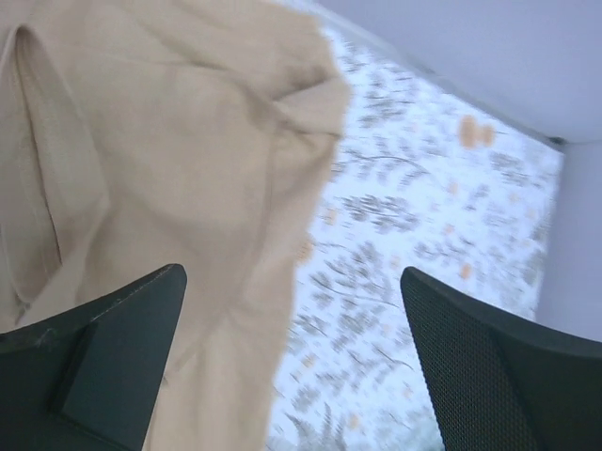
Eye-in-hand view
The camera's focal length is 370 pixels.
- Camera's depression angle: 55°
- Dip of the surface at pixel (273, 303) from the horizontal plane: 1°
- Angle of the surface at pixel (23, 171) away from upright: 90°
